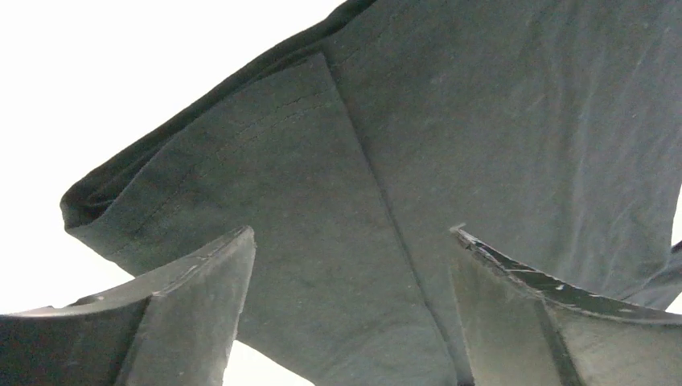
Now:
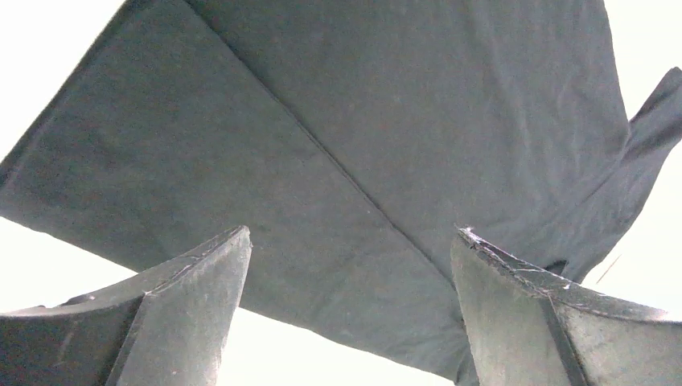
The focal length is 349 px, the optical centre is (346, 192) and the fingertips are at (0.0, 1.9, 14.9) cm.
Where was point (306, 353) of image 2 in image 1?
out of view
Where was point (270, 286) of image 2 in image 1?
[292, 338]
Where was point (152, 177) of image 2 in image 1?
[228, 220]
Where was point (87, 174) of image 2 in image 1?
[173, 210]
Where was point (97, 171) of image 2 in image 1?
[183, 209]
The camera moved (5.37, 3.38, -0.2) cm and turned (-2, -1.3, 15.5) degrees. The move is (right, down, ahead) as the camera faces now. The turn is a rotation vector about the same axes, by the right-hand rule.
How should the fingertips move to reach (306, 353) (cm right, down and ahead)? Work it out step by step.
Match in image 1: out of view, so can't triangulate
Estimated depth ≈ 32.5 cm
Right of the camera = (x − centre x) × depth / focal length = (306 − 346) × 32.5 / 349 = -3.7 cm
Down from the camera = (y − centre y) × depth / focal length = (353 − 192) × 32.5 / 349 = 15.0 cm
From the fingertips = (right, down, depth) − fingertips = (-3.7, 15.0, 32.5) − (0.0, 1.9, 14.9) = (-3.7, 13.1, 17.6) cm
Between the fingers? no
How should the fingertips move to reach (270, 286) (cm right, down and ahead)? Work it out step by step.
Match in image 1: (292, 338)
Lens distortion: small
With the camera's turn undone = (292, 338) rotated by (2, 1.3, -15.5) degrees = (339, 332)
Parallax in x = 339 − 270 = 69 px
Pixels from centre = 339 − 346 = -7 px
Depth = (focal length × move right − pixels from centre × move ahead) / parallax = (349 × 5.37 − (-7) × (-0.2)) / 69 = (1874.13 − 1.4) / 69 = 1872.73 / 69 = 27.1 cm
Right of the camera = (x − centre x) × depth / focal length = (270 − 346) × 27.1 / 349 = -5.9 cm
Down from the camera = (y − centre y) × depth / focal length = (286 − 192) × 27.1 / 349 = 7.3 cm
From the fingertips = (right, down, depth) − fingertips = (-5.9, 7.3, 27.1) − (0.0, 1.9, 14.9) = (-5.9, 5.4, 12.2) cm
Between the fingers? no
